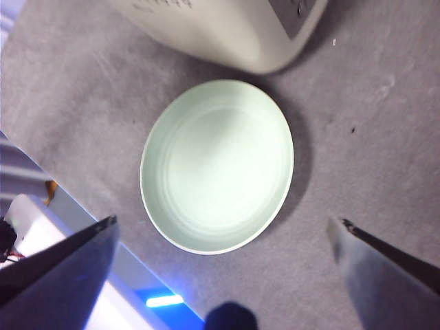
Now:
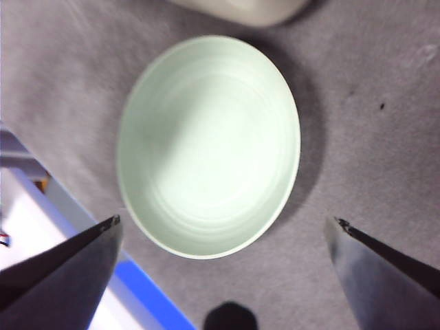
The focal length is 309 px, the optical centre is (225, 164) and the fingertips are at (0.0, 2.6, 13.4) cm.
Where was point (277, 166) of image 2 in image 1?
[275, 177]
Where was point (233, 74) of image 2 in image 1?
[240, 108]
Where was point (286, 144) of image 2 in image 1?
[282, 159]
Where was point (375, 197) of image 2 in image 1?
[352, 197]
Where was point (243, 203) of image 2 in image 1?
[247, 208]
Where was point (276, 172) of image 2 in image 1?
[274, 182]
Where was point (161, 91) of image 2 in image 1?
[180, 121]
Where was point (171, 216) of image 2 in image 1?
[186, 224]
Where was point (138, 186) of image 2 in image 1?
[157, 200]
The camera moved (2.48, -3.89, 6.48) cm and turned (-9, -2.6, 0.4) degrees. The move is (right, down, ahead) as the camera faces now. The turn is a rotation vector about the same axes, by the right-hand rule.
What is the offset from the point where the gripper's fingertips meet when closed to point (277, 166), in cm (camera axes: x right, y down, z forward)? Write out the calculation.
Match in image 1: (275, 177)
Lens distortion: small
Corrected for the turn = (275, 177) rotated by (9, 2.6, -0.4) degrees = (290, 128)
Disparity in y = 128 - 166 = -38 px
Pixels from centre = 128 - 164 = -36 px
Depth = (focal length * move down - pixels from centre * move ahead) / disparity = (309 * (-3.89) - (-36) * 6.48) / (-38) = (-1202.01 - (-233.28)) / (-38) = -968.73 / (-38) = 25.5 cm
Right of the camera = (x - centre x) * depth / focal length = (277 - 225) * 25.5 / 309 = 4.3 cm
Down from the camera = (y - centre y) * depth / focal length = (166 - 164) * 25.5 / 309 = 0.2 cm
From the fingertips = (right, down, depth) - fingertips = (4.3, 0.2, 25.5) - (0.0, 2.6, 13.4) = (4.3, -2.4, 12.1) cm
Between the fingers? no
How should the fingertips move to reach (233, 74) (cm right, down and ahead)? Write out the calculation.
Match in image 1: (240, 108)
Lens distortion: small
Corrected for the turn = (240, 108) rotated by (9, 2.6, -0.4) degrees = (254, 56)
Disparity in x = 254 - 233 = 21 px
Pixels from centre = 254 - 225 = 29 px
Depth = (focal length * move right - pixels from centre * move ahead) / disparity = (309 * 2.48 - 29 * 6.48) / 21 = (766.32 - 187.92) / 21 = 578.4 / 21 = 27.5 cm
Right of the camera = (x - centre x) * depth / focal length = (233 - 225) * 27.5 / 309 = 0.7 cm
Down from the camera = (y - centre y) * depth / focal length = (74 - 164) * 27.5 / 309 = -8.0 cm
From the fingertips = (right, down, depth) - fingertips = (0.7, -8.0, 27.5) - (0.0, 2.6, 13.4) = (0.7, -10.6, 14.1) cm
Between the fingers? no
